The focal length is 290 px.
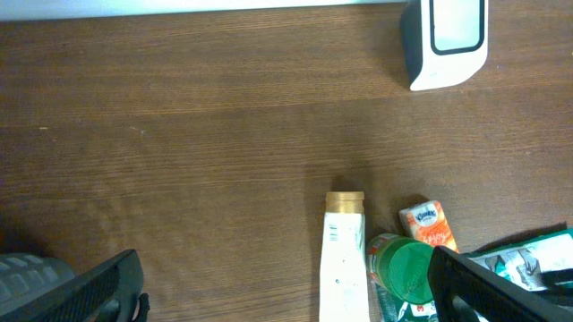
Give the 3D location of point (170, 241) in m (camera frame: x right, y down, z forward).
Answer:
(-0.152, 0.103, 0.375)

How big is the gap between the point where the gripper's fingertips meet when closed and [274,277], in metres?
0.31

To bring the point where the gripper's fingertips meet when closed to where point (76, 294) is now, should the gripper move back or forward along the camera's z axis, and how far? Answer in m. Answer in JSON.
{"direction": "back", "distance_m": 0.029}

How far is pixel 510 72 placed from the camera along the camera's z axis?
44.2cm

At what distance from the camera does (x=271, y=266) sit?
1.245ft

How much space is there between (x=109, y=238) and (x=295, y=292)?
0.820ft

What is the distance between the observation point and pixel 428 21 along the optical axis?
1.163ft

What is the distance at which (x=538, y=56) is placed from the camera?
1.475ft

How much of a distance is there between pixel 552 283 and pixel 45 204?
671mm

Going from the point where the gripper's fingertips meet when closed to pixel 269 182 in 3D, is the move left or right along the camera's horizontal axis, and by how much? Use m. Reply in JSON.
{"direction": "left", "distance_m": 0.023}

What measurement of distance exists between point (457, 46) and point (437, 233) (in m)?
0.24

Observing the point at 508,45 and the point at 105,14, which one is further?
the point at 508,45

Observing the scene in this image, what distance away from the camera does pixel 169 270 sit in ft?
1.21

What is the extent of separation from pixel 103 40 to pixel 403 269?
485 mm

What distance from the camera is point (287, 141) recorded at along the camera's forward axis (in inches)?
15.87

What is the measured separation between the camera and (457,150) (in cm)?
41.9

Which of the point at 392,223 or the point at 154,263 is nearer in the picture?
the point at 154,263

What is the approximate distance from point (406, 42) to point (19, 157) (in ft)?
1.80

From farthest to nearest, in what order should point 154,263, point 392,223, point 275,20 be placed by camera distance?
point 275,20 → point 392,223 → point 154,263

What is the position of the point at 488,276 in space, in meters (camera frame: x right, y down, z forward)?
(0.051, 0.029, 0.074)

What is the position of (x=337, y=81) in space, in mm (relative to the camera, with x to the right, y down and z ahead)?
(73, -115, 420)

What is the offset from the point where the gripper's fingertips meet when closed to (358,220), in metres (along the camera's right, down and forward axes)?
(0.086, 0.037, 0.255)

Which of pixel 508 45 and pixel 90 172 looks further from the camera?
pixel 508 45

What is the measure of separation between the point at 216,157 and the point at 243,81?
0.375ft

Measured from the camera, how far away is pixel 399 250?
31.0cm

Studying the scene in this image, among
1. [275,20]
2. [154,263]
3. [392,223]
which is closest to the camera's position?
[154,263]

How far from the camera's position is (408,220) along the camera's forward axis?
0.38 meters
